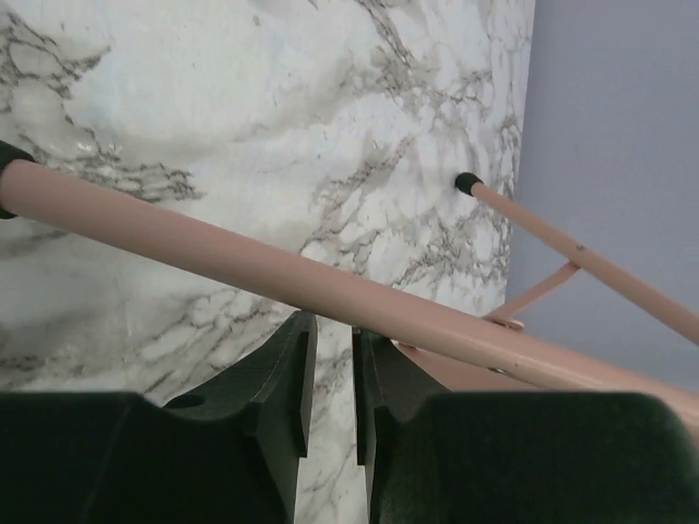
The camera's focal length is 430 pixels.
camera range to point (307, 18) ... 21.3 centimeters
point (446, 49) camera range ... 35.8 centimeters
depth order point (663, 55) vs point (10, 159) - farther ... point (663, 55)
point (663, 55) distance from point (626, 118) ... 8.3 centimeters
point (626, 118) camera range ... 57.2 centimeters
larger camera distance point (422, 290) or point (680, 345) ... point (680, 345)
